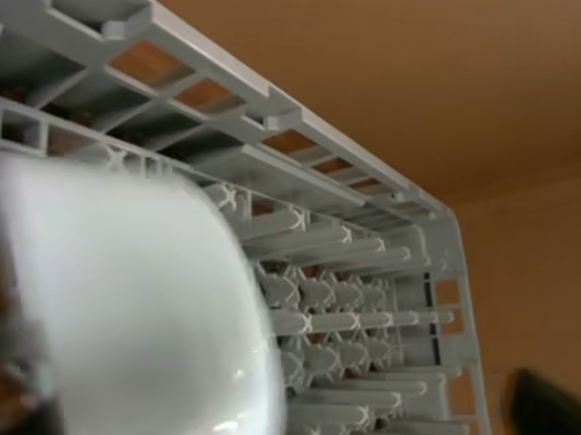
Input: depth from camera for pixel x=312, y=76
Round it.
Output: 35cm
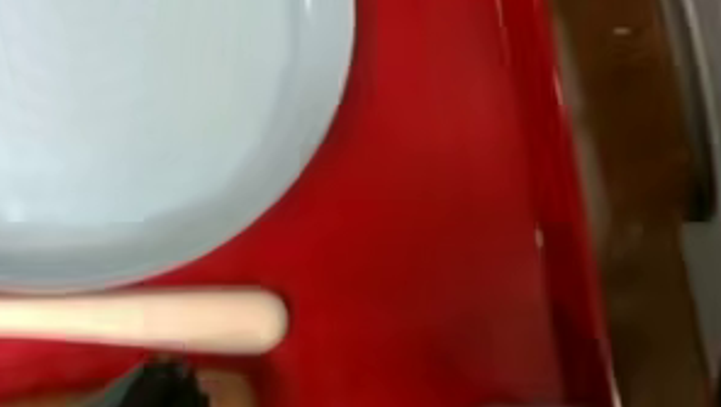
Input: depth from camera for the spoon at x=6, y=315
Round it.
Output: 27cm
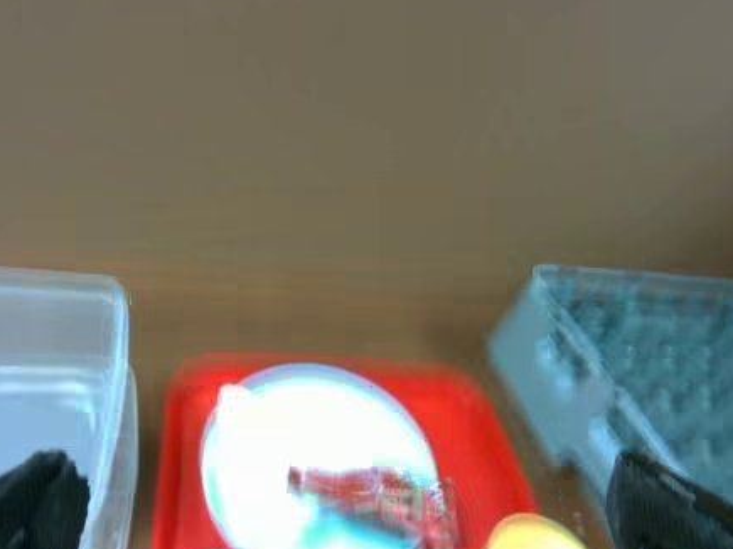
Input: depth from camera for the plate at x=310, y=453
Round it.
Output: 44cm
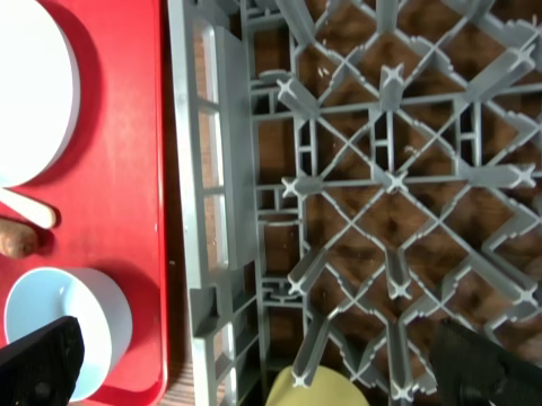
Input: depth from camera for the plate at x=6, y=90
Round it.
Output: 35cm
